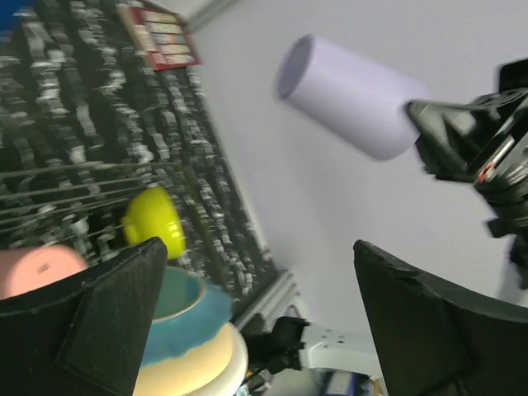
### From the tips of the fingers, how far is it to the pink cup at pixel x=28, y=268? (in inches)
approximately 8.2 inches

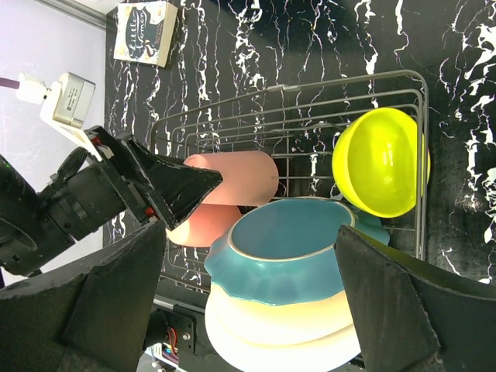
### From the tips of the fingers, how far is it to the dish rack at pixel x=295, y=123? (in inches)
approximately 13.6 inches

